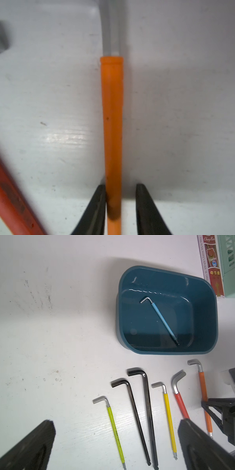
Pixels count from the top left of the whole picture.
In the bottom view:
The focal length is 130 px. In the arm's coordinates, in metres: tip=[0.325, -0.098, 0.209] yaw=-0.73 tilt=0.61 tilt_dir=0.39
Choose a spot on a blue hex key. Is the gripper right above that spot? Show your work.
Blue hex key: at (162, 320)
Going straight down, the gripper lands at: (91, 383)
Error right in the picture ≈ 0.177 m
Error up in the picture ≈ 0.140 m
Picture right, in the arm's axes = (cos(yaw), sin(yaw)) = (cos(-0.73), sin(-0.73)) = (0.745, -0.667)
Picture up, in the arm's axes = (-sin(yaw), cos(yaw)) = (0.667, 0.745)
Move = error right × picture right + error up × picture up = 0.177 × (0.745, -0.667) + 0.140 × (0.667, 0.745) = (0.225, -0.014) m
Target = tip + move = (0.325, -0.098) + (0.225, -0.014) = (0.550, -0.112) m
Distance to move = √(0.225² + (-0.014)²) = 0.225 m
Lined up (within 0.02 m)? 0.225 ≥ 0.02, so no
